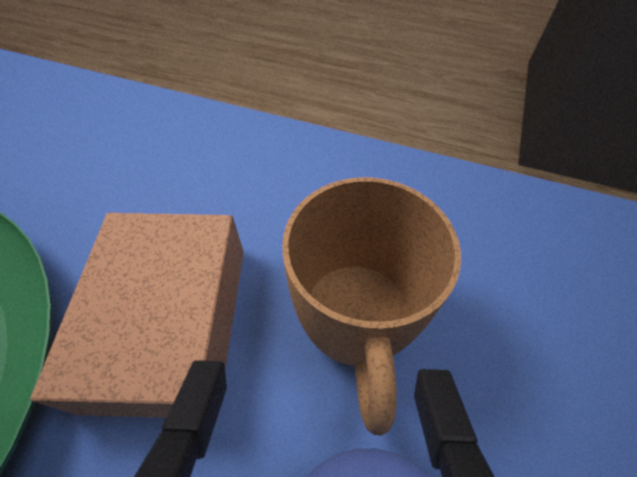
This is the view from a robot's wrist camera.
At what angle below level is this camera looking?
57 degrees.

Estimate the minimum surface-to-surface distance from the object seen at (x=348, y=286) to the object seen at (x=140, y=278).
33 millimetres.

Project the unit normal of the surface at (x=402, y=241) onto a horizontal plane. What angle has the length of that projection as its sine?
86 degrees.

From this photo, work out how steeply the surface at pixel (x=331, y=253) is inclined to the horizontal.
82 degrees.

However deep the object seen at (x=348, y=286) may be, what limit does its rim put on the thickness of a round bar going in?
66 millimetres.

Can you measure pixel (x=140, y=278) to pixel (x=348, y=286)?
109 millimetres.

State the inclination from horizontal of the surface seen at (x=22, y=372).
24 degrees.

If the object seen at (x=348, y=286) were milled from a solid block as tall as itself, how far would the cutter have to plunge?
68 millimetres.

